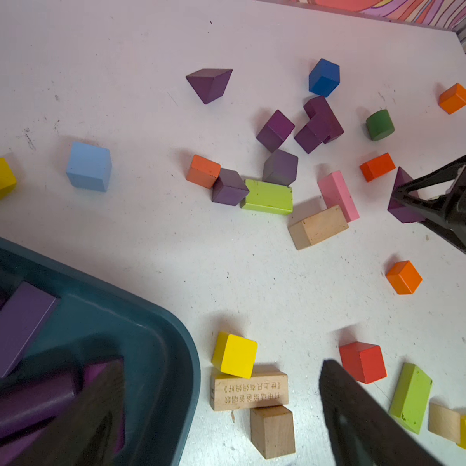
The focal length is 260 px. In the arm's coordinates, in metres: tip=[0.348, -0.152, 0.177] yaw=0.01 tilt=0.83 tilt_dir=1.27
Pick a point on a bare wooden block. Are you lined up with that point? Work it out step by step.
Bare wooden block: at (249, 389)
Spot straight below the gripper: (167, 342)
Gap right in the image: about 0.077 m
Gap up in the image: about -0.040 m
Image right, in the arm's axes = (cos(yaw), sin(yaw)) = (cos(0.01), sin(0.01)) = (1.000, 0.010)
Image up, in the arm's axes = (-sin(yaw), cos(yaw)) = (-0.010, 1.000)
Move = gap right * image right + gap up * image up = 0.077 * (1.000, 0.010) + (-0.040) * (-0.010, 1.000) = (0.077, -0.039) m
Target = tip + move = (0.348, -0.152) + (0.077, -0.039) = (0.425, -0.191) m
Length of the move = sqrt(0.077^2 + (-0.039)^2) = 0.086 m
Lined up (within 0.02 m)? 0.086 >= 0.02, so no
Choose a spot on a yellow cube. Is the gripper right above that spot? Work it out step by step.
Yellow cube: at (234, 354)
Spot straight below the gripper: (167, 342)
Gap right in the image: about 0.057 m
Gap up in the image: about -0.010 m
Image right, in the arm's axes = (cos(yaw), sin(yaw)) = (cos(0.01), sin(0.01)) = (1.000, 0.010)
Image up, in the arm's axes = (-sin(yaw), cos(yaw)) = (-0.010, 1.000)
Move = gap right * image right + gap up * image up = 0.057 * (1.000, 0.010) + (-0.010) * (-0.010, 1.000) = (0.057, -0.009) m
Target = tip + move = (0.348, -0.152) + (0.057, -0.009) = (0.405, -0.161) m
Length of the move = sqrt(0.057^2 + (-0.009)^2) = 0.058 m
Lined up (within 0.02 m)? 0.058 >= 0.02, so no
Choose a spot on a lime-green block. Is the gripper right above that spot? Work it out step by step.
Lime-green block: at (267, 196)
Spot straight below the gripper: (167, 342)
Gap right in the image: about 0.102 m
Gap up in the image: about 0.143 m
Image right, in the arm's axes = (cos(yaw), sin(yaw)) = (cos(0.01), sin(0.01)) = (1.000, 0.010)
Image up, in the arm's axes = (-sin(yaw), cos(yaw)) = (-0.010, 1.000)
Move = gap right * image right + gap up * image up = 0.102 * (1.000, 0.010) + 0.143 * (-0.010, 1.000) = (0.101, 0.144) m
Target = tip + move = (0.348, -0.152) + (0.101, 0.144) = (0.449, -0.008) m
Length of the move = sqrt(0.101^2 + 0.144^2) = 0.176 m
Lined up (within 0.02 m)? 0.176 >= 0.02, so no
